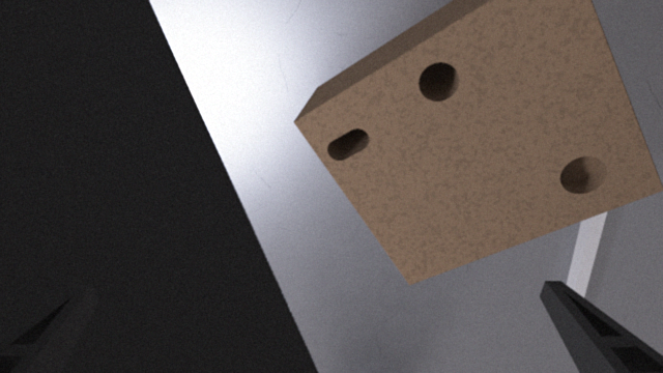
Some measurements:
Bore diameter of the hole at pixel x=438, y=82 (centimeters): 1.9 centimetres
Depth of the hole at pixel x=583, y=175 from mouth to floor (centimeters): 1.3 centimetres
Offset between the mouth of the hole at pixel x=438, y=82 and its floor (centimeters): 3.7 centimetres
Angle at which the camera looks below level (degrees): 60°
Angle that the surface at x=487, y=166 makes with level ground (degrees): 0°
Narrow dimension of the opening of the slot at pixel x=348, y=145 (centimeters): 1.3 centimetres
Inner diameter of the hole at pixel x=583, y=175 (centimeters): 2.2 centimetres
